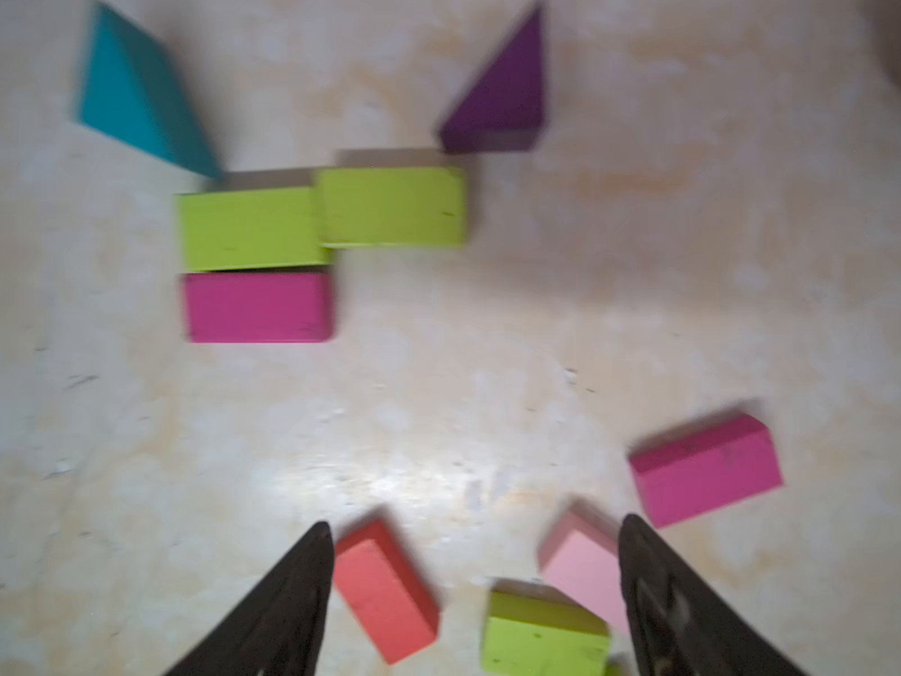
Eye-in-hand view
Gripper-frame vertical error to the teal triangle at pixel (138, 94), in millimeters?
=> The up/down offset of the teal triangle at pixel (138, 94) from the tool axis, in the gripper's frame, is 99 millimeters up.
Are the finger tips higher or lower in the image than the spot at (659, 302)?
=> The finger tips are lower in the image.
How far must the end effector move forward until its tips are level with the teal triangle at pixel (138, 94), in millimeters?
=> 97 millimeters.
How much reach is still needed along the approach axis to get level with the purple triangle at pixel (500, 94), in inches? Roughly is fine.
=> 4 inches more.
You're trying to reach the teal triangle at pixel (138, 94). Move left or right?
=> I'd say left.
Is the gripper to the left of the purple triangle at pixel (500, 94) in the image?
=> yes
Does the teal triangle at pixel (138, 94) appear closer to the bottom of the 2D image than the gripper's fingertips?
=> No.
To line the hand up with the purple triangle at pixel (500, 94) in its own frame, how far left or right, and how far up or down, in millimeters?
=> Go 10 millimeters to the right and 99 millimeters up.
